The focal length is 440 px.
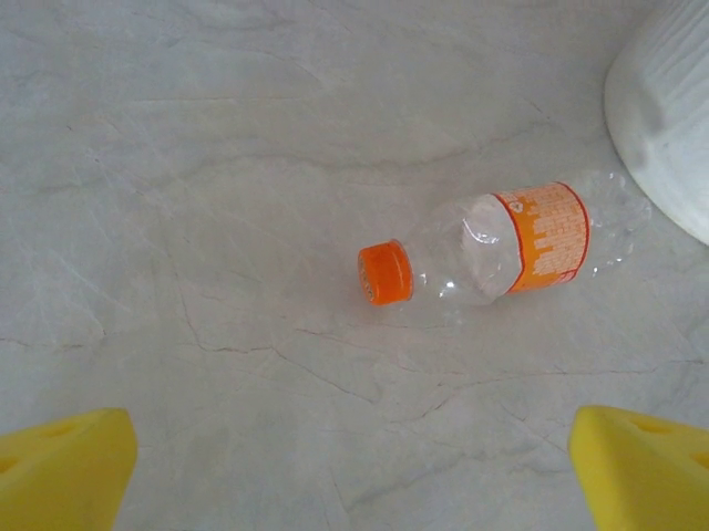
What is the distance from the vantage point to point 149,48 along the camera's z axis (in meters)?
0.280

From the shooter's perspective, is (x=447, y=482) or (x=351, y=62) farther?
(x=351, y=62)

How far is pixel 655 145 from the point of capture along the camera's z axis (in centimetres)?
27.6

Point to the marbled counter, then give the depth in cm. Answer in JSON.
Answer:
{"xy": [222, 166], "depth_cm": 25.9}

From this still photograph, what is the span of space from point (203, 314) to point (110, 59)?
0.179 meters

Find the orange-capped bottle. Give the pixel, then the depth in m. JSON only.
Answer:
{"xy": [499, 246], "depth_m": 0.210}

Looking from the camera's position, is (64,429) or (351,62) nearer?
(64,429)

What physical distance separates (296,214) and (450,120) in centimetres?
13.3

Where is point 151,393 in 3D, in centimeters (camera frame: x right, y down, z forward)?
(-9.5, 6.1, 20.8)

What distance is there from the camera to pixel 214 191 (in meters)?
0.252

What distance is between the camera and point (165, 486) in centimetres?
19.6

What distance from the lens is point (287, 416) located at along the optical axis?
216 mm

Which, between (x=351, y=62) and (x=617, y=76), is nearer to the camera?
(x=351, y=62)

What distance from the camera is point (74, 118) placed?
0.253 meters

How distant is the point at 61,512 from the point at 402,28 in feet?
1.154

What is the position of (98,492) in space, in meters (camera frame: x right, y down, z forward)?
(-0.047, 0.043, 0.081)

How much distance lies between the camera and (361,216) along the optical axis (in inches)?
10.38

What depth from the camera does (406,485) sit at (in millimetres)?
214

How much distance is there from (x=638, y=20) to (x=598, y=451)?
0.449 metres
